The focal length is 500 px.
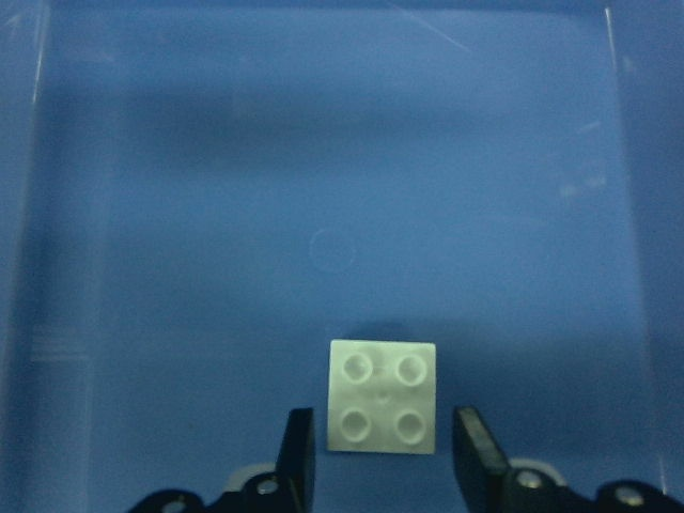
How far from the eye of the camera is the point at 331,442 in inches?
5.70

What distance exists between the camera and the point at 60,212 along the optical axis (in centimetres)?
17.4

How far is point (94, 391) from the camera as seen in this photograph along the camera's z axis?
0.16 m

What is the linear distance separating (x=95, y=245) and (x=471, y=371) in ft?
0.45

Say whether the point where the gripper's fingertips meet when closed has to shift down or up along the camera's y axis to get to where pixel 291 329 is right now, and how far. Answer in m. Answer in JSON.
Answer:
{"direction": "up", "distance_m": 0.033}

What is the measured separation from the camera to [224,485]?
160 millimetres

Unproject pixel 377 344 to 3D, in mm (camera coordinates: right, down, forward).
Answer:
(10, 26, 149)

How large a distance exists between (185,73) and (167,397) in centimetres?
11.7

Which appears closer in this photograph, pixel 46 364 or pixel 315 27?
pixel 46 364

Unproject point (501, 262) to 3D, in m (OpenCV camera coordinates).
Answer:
(0.055, 0.001, 0.175)

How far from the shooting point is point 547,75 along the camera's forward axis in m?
0.19

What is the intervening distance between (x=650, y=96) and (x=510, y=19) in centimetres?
5.9

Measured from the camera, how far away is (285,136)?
7.16 inches

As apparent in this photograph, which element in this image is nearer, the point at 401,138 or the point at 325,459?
the point at 325,459

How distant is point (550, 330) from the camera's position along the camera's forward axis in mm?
171

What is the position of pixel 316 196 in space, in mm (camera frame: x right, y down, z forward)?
(-10, -22, 178)

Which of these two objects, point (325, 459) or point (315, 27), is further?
point (315, 27)

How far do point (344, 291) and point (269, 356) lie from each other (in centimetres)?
3.4

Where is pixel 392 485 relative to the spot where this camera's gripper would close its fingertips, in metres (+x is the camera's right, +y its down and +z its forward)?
(0.003, 0.017, 0.001)

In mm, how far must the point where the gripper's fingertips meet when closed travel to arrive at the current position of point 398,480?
16

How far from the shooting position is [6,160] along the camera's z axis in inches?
6.64

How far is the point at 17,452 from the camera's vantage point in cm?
16.0

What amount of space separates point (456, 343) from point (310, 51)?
12.1cm

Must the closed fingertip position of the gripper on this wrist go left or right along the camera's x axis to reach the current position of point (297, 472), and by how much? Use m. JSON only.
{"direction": "left", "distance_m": 0.024}

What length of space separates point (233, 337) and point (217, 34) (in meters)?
0.11
